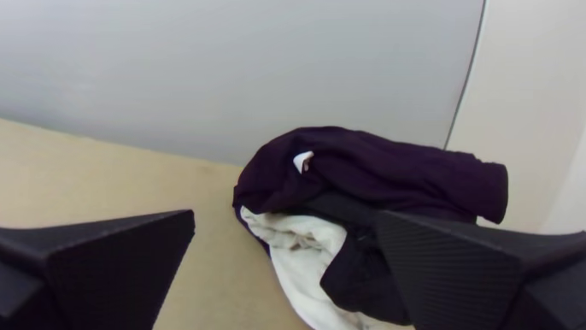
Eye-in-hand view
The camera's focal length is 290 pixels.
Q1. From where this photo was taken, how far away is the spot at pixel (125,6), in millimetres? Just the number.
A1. 456

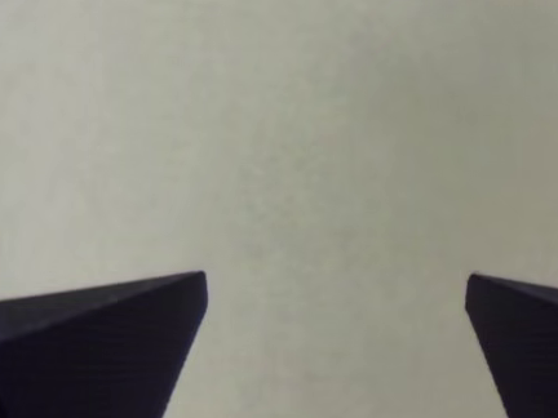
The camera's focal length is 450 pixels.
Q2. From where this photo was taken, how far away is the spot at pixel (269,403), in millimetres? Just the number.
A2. 293

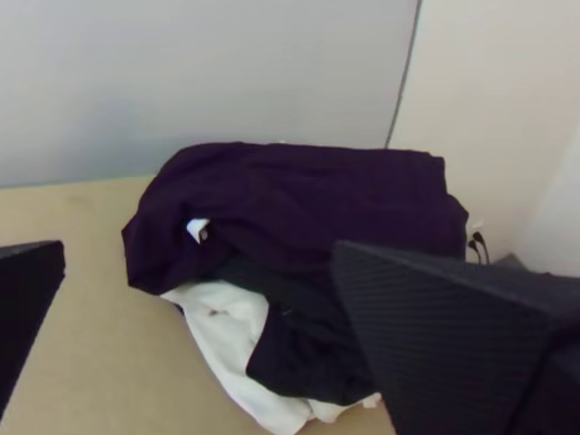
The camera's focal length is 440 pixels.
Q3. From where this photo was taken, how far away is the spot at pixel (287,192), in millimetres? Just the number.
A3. 338

